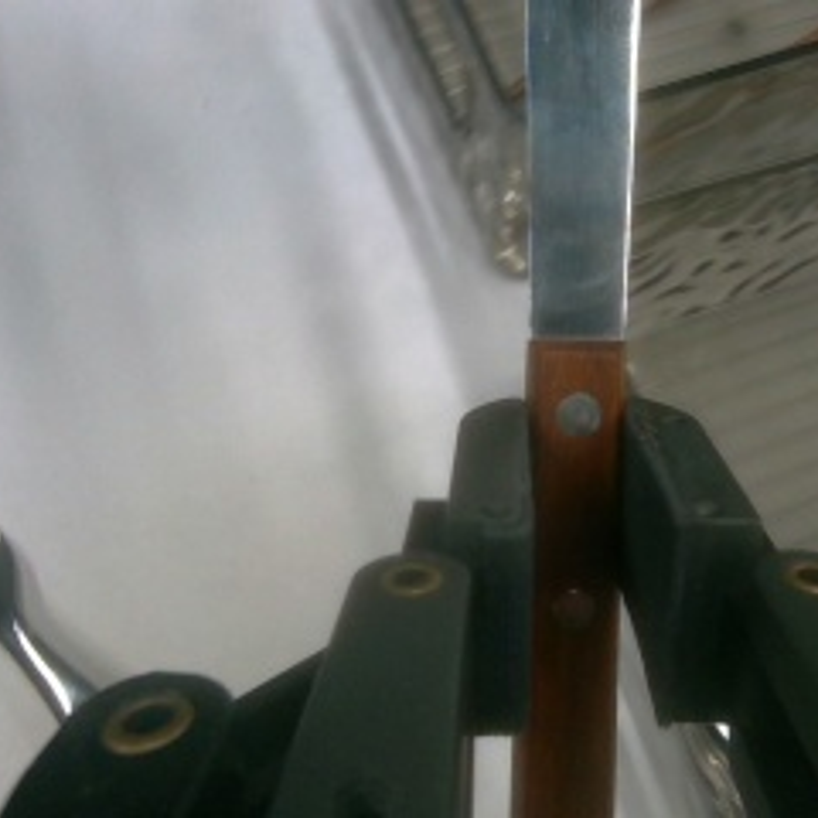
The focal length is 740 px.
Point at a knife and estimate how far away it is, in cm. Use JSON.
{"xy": [581, 199], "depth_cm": 8.5}
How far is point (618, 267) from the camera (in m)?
0.087
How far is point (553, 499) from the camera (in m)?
0.091
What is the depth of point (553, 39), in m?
0.082
